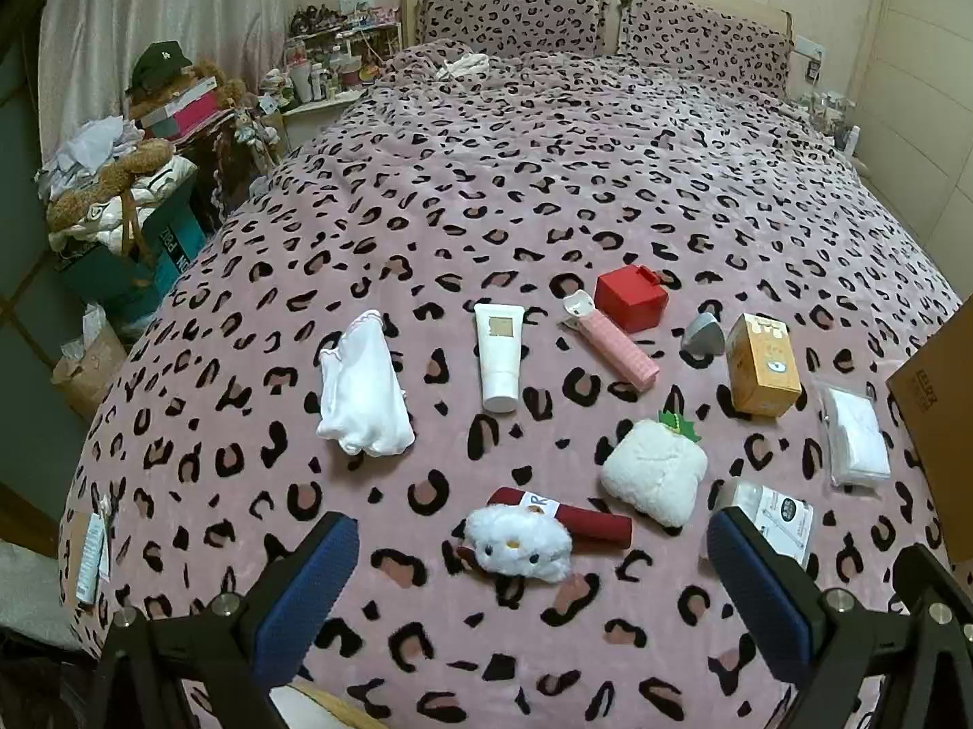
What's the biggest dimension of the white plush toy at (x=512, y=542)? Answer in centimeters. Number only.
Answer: 6.7
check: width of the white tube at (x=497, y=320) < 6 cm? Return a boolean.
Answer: True
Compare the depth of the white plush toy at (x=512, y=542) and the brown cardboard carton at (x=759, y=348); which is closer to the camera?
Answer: white plush toy
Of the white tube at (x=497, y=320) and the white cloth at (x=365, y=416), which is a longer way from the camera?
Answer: white tube
